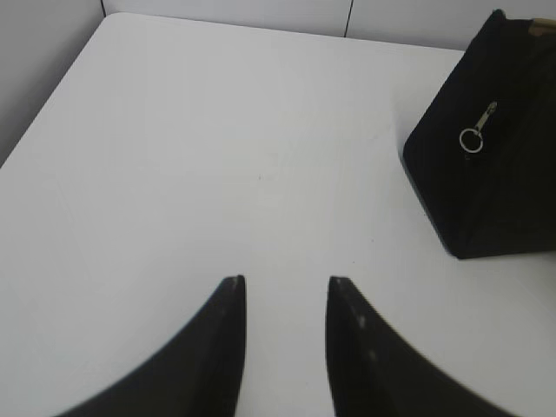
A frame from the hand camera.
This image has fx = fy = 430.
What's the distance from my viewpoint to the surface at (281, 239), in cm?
41.6

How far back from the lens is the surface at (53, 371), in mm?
323

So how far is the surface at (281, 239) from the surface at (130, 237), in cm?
14.2

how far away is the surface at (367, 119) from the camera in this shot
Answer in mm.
549

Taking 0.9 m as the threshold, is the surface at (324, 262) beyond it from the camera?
Nope

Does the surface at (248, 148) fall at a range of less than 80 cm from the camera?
Yep

